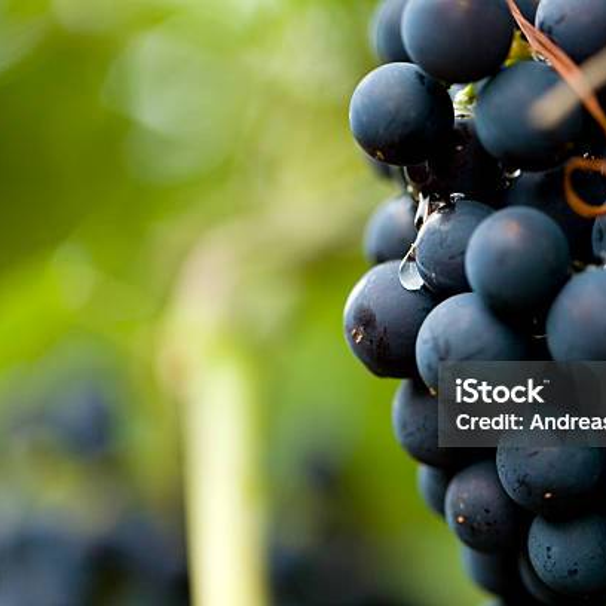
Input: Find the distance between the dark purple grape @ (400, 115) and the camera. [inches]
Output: ~9.9 inches
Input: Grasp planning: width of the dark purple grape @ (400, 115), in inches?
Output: ~0.6 inches
